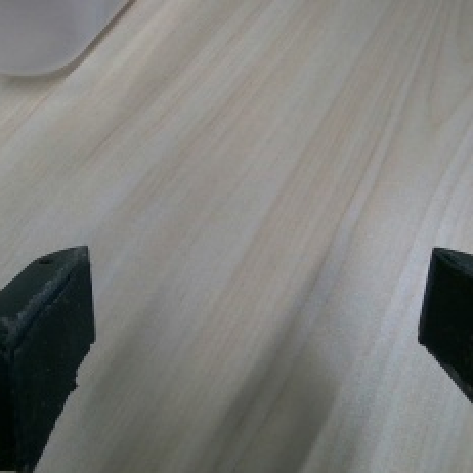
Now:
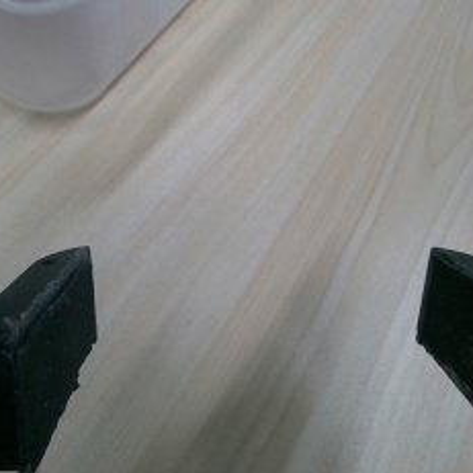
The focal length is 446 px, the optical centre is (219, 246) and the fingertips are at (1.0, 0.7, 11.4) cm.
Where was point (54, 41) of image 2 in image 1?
out of view
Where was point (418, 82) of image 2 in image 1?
[420, 35]
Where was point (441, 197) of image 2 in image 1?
[443, 159]
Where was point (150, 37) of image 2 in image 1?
out of view
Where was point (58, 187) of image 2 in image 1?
[39, 157]
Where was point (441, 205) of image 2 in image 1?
[444, 167]
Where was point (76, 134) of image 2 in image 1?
[56, 99]
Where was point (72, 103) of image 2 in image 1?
[51, 66]
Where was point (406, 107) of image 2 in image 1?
[407, 63]
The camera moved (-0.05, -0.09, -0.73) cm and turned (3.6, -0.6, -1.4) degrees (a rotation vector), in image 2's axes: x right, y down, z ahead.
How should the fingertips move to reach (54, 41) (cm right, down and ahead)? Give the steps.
In image 1: out of view, so can't triangulate
Depth ≈ 12.2 cm
Right of the camera = (x - centre x) * depth / focal length = (54 - 219) * 12.2 / 446 = -4.5 cm
Down from the camera = (y - centre y) * depth / focal length = (41 - 246) * 12.2 / 446 = -5.6 cm
From the fingertips = (right, down, depth) - fingertips = (-4.5, -5.6, 12.2) - (1.0, 0.7, 11.4) = (-5.5, -6.3, 0.8) cm
Is that point where the fingertips would close? no
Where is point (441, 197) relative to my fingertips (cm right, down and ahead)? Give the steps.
In image 1: (443, 159)
Lens distortion: small
Without the rotation = (443, 159) rotated by (-3.6, 0.6, 1.4) degrees = (448, 193)
Shift in x = 448 - 441 = 7 px, too small to triangulate
Depth ≈ 16.7 cm
Right of the camera = (x - centre x) * depth / focal length = (441 - 219) * 16.7 / 446 = 8.3 cm
Down from the camera = (y - centre y) * depth / focal length = (197 - 246) * 16.7 / 446 = -1.8 cm
From the fingertips = (right, down, depth) - fingertips = (8.3, -1.8, 16.7) - (1.0, 0.7, 11.4) = (7.3, -2.5, 5.3) cm
Is that point where the fingertips would close? no
